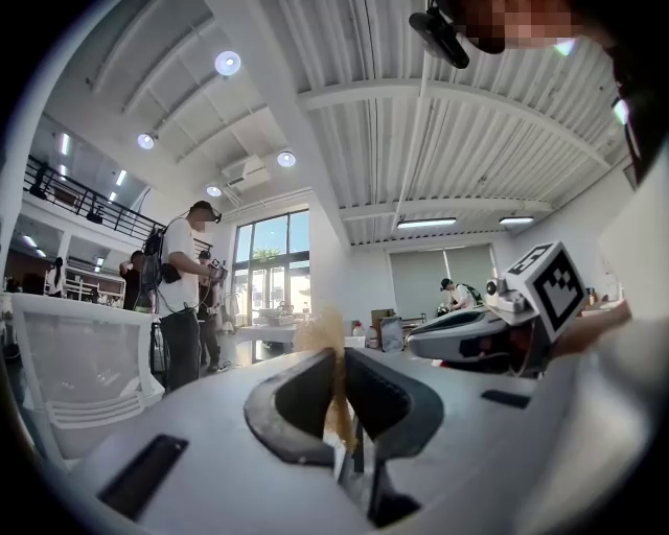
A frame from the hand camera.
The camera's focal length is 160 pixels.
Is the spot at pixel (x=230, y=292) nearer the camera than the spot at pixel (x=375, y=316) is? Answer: No.
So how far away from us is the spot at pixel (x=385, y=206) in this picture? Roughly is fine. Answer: Approximately 9 feet.
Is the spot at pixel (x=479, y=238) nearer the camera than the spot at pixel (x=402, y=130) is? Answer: No.
